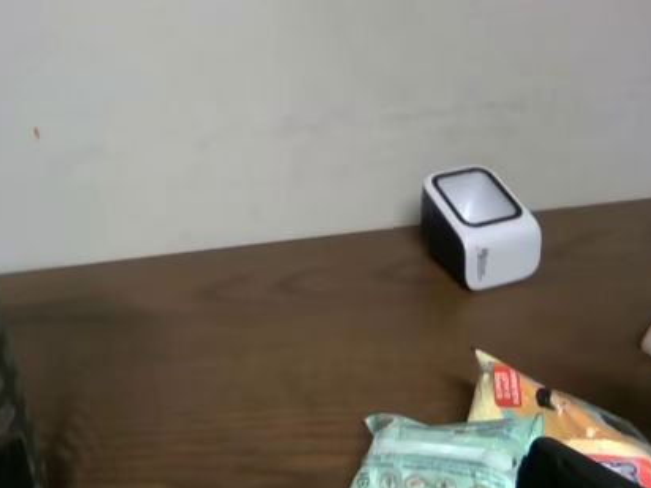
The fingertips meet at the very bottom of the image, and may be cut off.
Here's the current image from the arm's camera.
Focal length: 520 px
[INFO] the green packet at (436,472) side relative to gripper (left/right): right
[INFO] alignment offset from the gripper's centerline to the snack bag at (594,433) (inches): right 7.4, down 5.3
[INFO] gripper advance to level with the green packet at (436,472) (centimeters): 15.1
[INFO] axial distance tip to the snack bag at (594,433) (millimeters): 157
